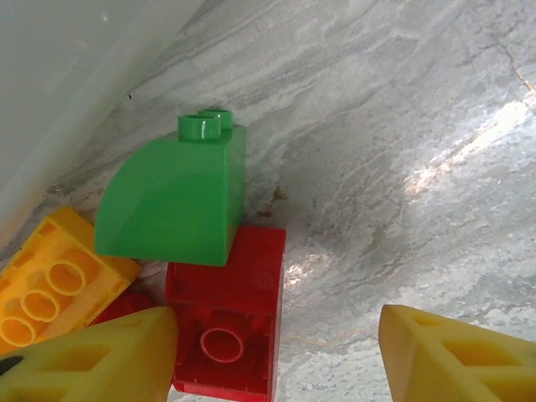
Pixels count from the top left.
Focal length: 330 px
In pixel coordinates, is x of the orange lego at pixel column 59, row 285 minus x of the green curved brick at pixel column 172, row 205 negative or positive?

negative

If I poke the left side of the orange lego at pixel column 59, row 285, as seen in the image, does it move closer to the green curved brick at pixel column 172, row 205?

yes

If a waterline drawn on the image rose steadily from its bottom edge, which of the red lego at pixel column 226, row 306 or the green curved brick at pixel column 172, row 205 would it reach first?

the red lego

